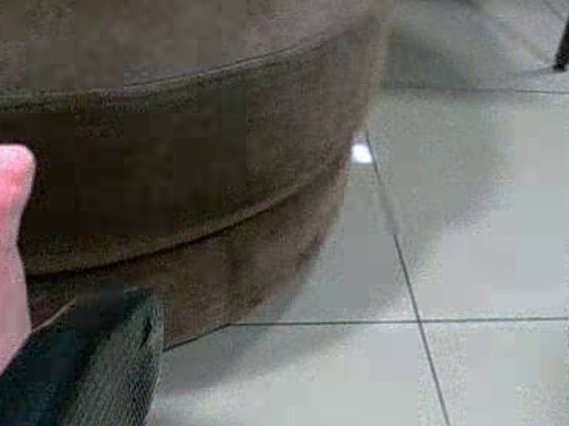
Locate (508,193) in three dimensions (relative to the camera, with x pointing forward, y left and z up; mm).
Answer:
(927, -340, 30)

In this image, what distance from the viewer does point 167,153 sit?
45.4cm

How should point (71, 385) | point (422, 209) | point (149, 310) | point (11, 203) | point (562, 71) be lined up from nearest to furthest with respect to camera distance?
point (71, 385) → point (149, 310) → point (11, 203) → point (422, 209) → point (562, 71)

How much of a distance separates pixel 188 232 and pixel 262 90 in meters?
0.132

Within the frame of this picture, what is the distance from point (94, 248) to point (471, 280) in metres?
0.497

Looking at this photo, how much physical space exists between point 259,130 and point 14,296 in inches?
8.46

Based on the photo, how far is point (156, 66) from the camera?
1.387 ft

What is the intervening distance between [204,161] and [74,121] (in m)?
0.100

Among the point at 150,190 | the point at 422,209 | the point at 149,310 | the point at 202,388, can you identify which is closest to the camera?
the point at 149,310

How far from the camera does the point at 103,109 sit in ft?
1.361

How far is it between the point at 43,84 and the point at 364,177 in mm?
613

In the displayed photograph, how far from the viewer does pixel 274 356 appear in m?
0.680

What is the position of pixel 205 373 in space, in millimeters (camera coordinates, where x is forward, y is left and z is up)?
(657, 85, -172)

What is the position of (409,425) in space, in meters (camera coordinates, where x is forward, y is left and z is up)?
(0.617, -0.127, -0.219)

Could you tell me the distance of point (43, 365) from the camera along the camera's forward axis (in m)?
0.070

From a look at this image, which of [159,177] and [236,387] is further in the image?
[236,387]

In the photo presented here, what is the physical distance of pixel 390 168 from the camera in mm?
966

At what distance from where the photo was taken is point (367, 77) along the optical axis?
0.597 m

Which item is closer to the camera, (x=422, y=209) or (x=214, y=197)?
(x=214, y=197)

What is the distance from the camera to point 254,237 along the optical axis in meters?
0.578

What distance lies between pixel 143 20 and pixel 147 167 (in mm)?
99

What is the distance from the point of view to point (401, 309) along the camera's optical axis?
29.31 inches

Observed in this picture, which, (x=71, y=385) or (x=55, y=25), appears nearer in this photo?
(x=71, y=385)
